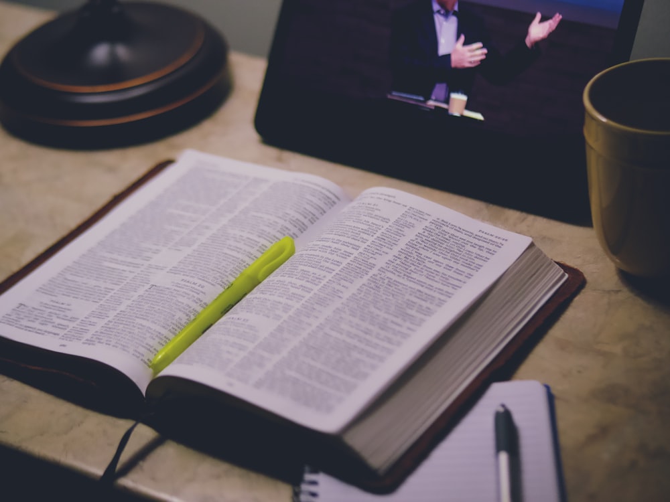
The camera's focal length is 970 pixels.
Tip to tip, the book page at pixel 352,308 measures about 20.2 centimetres.
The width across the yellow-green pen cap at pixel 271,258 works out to 1.2 centimetres.
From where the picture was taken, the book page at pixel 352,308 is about 53.5 centimetres away.
